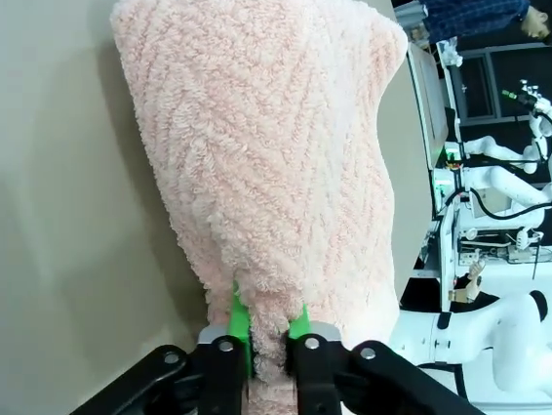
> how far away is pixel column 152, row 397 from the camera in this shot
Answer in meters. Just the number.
0.085
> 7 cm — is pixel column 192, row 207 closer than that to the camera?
no
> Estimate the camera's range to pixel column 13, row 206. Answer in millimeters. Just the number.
97
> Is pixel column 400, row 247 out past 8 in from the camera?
yes
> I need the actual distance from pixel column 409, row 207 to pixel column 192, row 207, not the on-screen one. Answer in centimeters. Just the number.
51.2
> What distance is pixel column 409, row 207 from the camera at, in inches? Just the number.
22.3
